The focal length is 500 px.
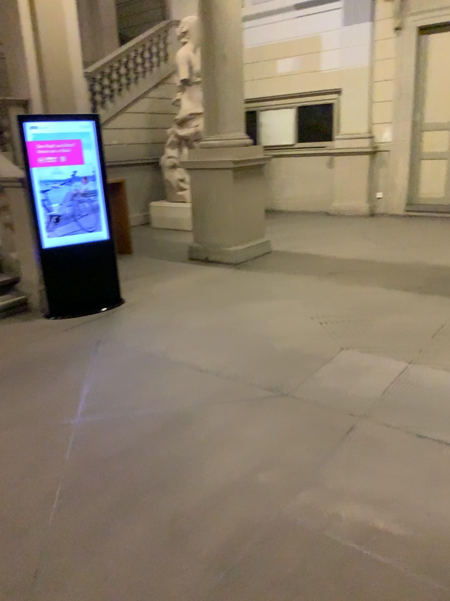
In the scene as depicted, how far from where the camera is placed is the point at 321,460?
2432mm

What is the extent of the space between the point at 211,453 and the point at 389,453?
2.90 ft

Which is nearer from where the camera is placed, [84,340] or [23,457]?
[23,457]

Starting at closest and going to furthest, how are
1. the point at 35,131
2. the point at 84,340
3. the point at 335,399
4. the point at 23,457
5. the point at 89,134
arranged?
the point at 23,457, the point at 335,399, the point at 84,340, the point at 35,131, the point at 89,134

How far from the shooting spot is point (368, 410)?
112 inches

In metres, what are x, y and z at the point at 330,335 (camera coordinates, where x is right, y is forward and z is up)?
(0.85, 3.99, -0.33)

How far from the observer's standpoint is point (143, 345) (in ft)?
13.0

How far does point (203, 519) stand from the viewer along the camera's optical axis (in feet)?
6.83

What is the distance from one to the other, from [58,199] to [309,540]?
3.76 meters

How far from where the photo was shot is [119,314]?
4.75 metres

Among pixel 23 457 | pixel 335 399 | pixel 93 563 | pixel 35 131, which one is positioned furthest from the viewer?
pixel 35 131

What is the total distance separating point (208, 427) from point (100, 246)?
2711 mm

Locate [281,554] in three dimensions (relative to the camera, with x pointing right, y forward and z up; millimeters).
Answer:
(217, 1885, -985)

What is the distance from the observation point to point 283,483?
2273mm

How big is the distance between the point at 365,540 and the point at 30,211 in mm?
4040

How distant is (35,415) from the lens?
2971 millimetres

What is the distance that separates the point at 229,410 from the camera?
9.59 feet

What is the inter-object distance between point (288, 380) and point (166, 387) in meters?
0.80

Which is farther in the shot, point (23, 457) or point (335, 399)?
point (335, 399)

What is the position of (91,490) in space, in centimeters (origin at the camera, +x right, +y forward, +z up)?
(-61, 229, -91)

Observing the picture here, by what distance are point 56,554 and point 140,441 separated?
2.57 feet

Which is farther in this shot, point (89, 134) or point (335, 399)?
point (89, 134)

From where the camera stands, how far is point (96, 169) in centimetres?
482
